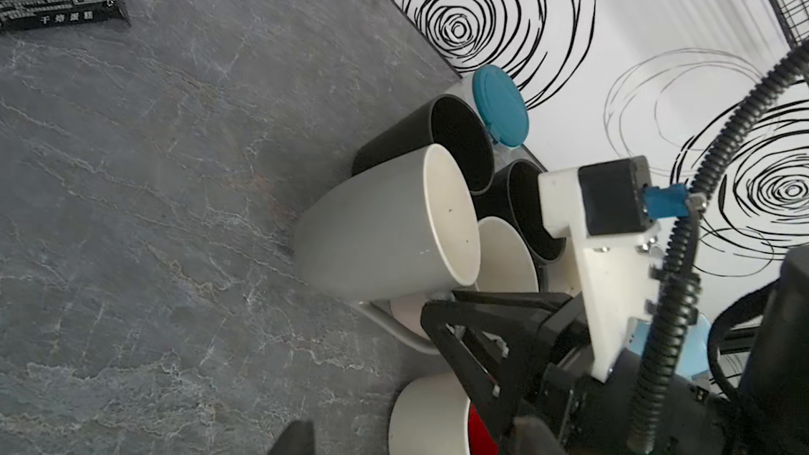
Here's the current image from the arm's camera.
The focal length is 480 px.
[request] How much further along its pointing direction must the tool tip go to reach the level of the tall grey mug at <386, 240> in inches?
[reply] 6.6
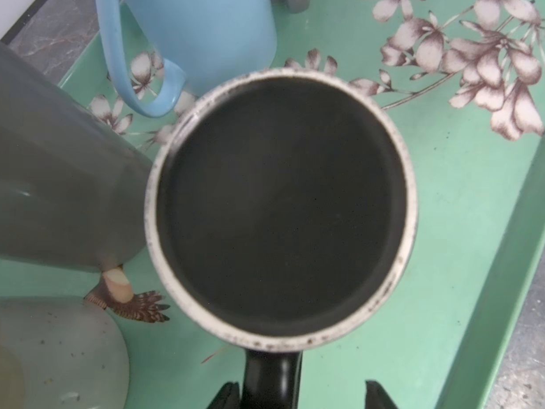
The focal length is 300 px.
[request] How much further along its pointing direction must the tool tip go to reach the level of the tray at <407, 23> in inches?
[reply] 7.3
